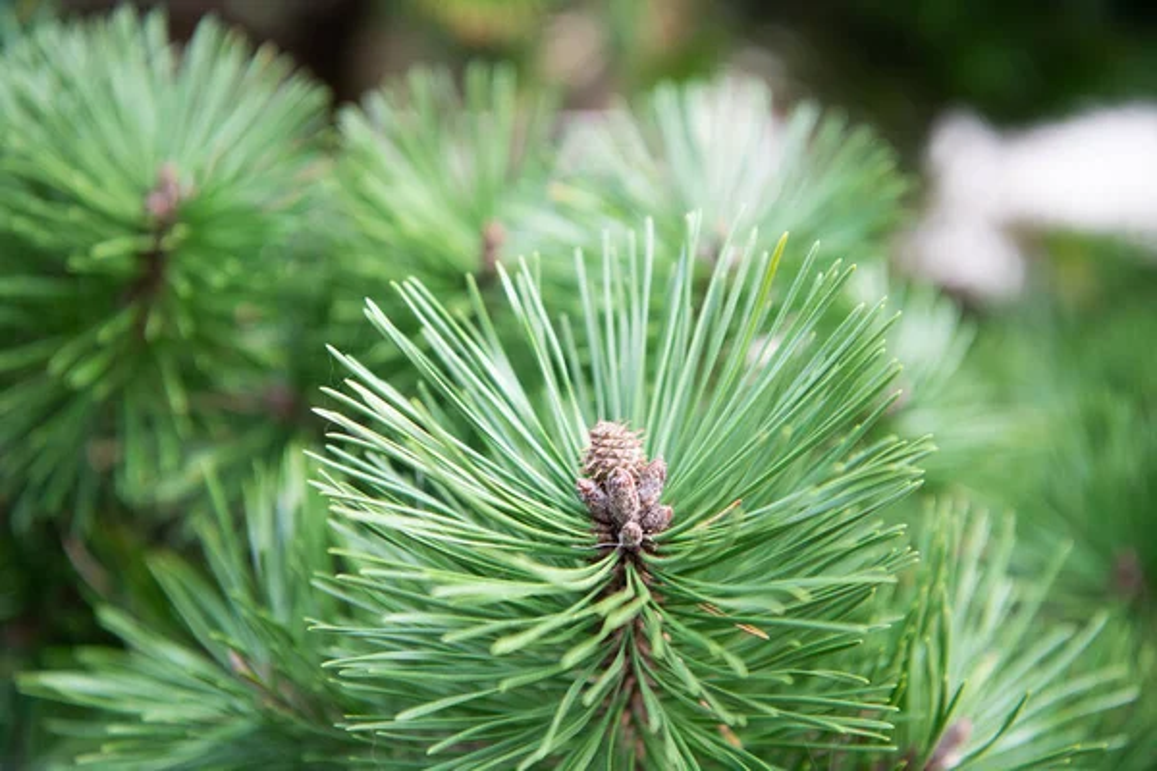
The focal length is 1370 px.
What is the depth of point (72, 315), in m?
0.258
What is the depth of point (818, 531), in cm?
18.4
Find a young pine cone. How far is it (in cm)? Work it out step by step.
Position in the image: (623, 486)
Edges: (602, 421), (641, 546)
Span in the image = √((641 - 602)² + (546 - 421)²) = 131 px
True span ≈ 1.8 cm
Depth = focal length · true span / span in the image = 1370 · 1.8 / 131 = 18.8 cm
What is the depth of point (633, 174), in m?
0.272
